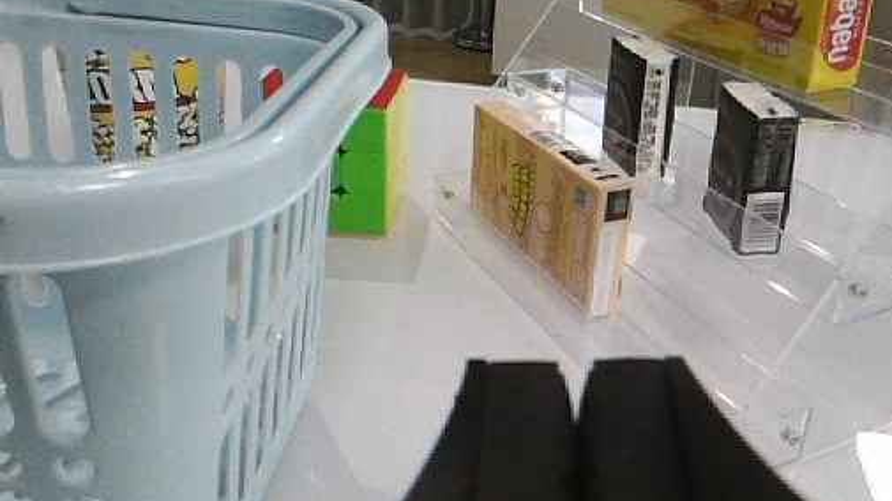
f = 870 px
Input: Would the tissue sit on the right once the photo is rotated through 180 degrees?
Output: No
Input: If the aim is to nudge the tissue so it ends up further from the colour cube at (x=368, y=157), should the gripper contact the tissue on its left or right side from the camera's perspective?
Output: Left
